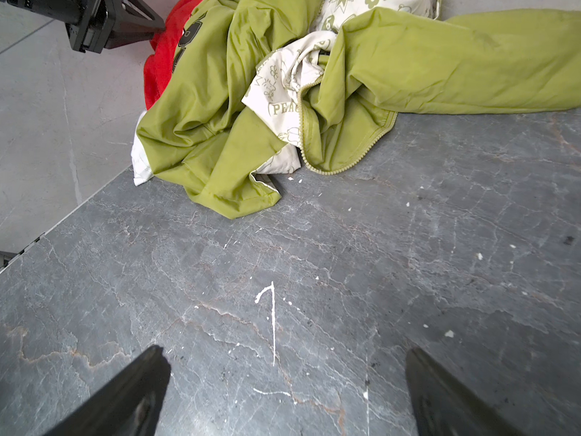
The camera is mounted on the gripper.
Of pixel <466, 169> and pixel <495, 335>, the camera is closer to pixel <495, 335>.
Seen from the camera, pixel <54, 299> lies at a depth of 12.6 in.
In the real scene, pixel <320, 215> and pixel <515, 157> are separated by 7.9 in, point to point.
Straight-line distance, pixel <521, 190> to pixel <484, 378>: 6.3 in.
